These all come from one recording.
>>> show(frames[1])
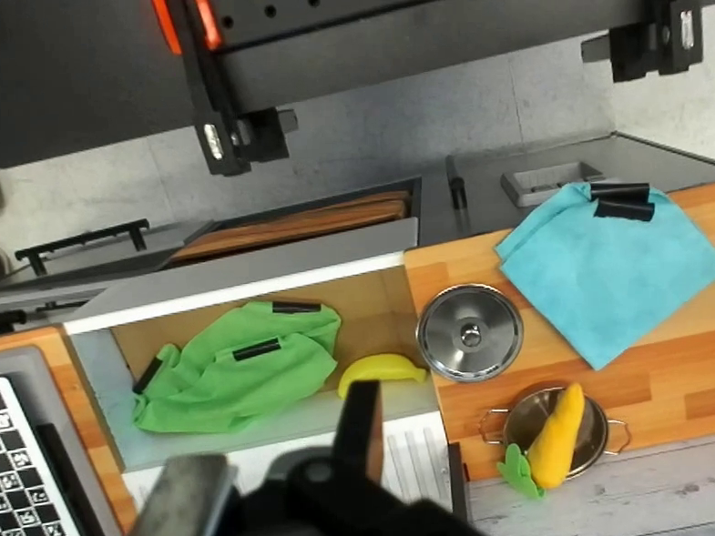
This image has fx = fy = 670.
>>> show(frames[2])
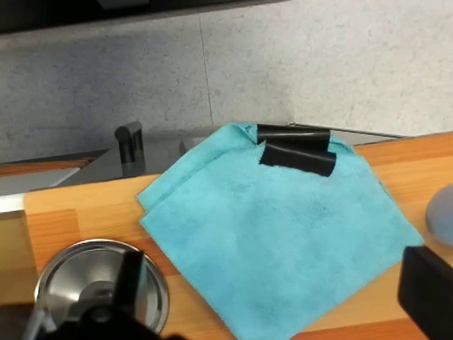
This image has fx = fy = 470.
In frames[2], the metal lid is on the left.
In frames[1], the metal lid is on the right.
